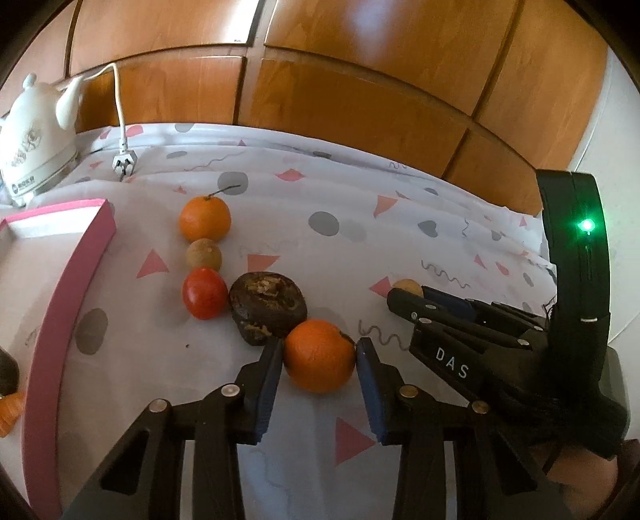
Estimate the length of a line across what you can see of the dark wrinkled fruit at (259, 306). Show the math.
Real size ≈ 4.3 cm
Edge pixels: (232, 315), (302, 294)
Size in the image = √((302 − 232)² + (315 − 294)²) = 73 px
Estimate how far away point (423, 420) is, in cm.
6.1
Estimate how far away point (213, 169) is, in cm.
24.6
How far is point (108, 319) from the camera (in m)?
0.107
